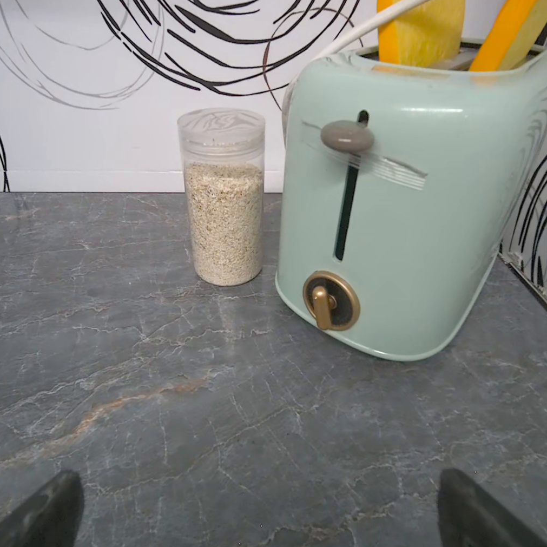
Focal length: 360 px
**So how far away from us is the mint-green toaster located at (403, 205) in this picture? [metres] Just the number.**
0.18

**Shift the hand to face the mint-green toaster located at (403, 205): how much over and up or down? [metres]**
right 0.07, then up 0.04

